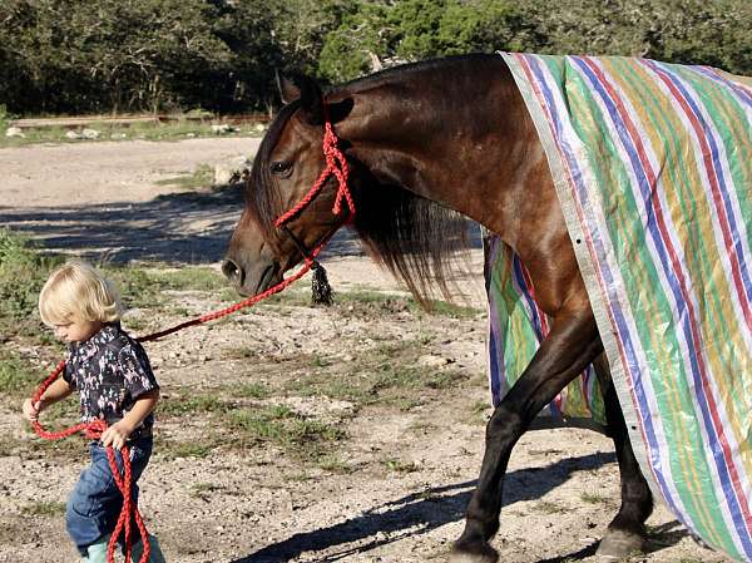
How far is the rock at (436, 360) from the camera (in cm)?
693.4
